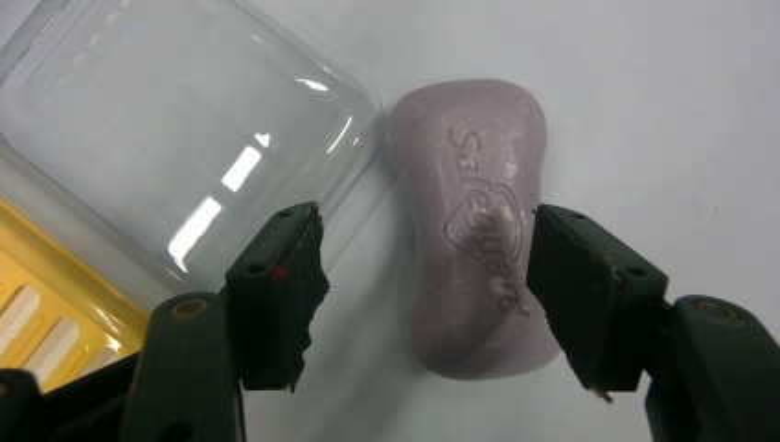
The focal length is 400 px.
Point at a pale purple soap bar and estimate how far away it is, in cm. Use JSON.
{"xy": [466, 135], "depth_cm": 11.6}
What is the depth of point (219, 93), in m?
0.148
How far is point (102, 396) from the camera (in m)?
0.062
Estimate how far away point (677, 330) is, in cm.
6.3
